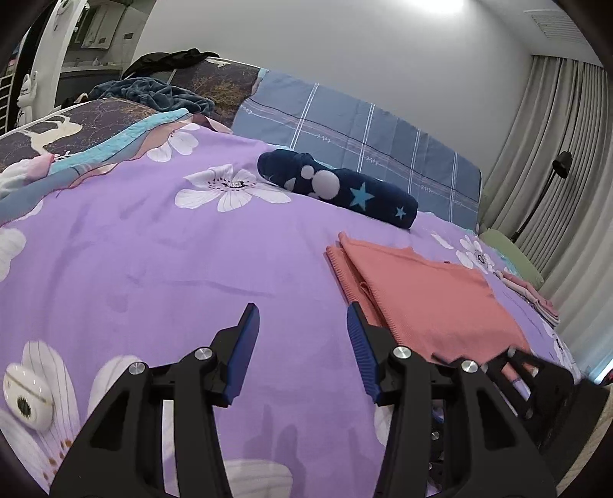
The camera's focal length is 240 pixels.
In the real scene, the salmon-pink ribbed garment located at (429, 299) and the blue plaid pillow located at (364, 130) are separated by 0.97 m, point to point.
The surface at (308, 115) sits 0.94 m from the camera.
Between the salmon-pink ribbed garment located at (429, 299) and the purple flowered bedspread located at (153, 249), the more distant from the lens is the salmon-pink ribbed garment.
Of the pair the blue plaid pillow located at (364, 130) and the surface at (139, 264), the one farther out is the blue plaid pillow located at (364, 130).
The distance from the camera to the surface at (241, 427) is 0.11 m.
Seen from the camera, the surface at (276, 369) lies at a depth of 0.15 m.
